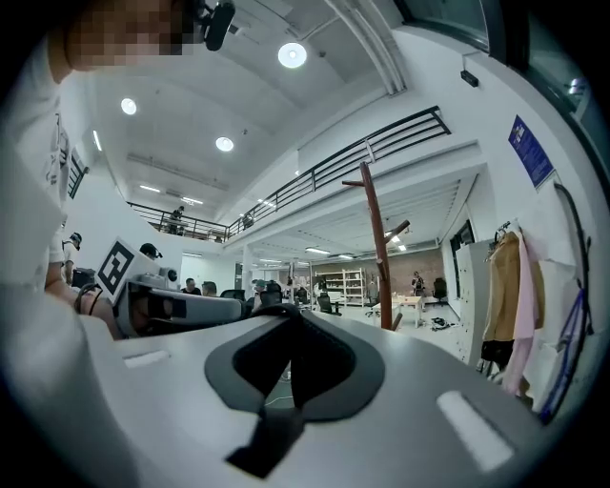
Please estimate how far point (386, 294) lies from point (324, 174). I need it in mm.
about 3016 mm

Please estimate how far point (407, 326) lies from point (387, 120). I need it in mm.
about 5051 mm

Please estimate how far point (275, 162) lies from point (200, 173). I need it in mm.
about 3423 mm

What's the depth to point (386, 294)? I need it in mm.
about 358 mm

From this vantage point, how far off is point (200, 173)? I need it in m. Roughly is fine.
about 4.86 m

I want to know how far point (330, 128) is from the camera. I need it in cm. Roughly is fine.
about 317 cm

